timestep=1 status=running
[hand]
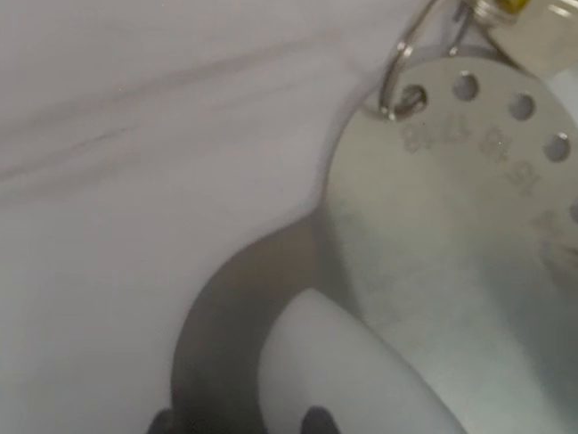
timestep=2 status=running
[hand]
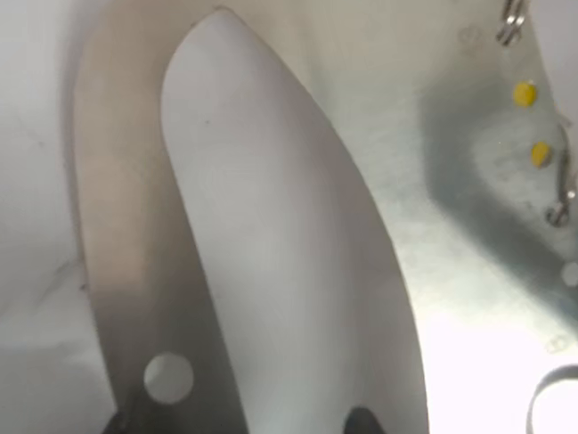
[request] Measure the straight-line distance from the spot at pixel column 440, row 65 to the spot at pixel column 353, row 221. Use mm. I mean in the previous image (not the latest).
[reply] Around 28 mm, point to point.
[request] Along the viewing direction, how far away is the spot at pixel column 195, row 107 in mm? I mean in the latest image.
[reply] Its depth is about 111 mm.
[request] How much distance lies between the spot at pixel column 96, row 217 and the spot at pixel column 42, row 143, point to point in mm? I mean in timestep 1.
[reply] About 14 mm, straight-line.
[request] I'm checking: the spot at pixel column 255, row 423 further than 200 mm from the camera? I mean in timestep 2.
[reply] no
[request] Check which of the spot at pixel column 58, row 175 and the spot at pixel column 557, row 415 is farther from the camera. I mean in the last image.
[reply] The spot at pixel column 557, row 415, by depth.
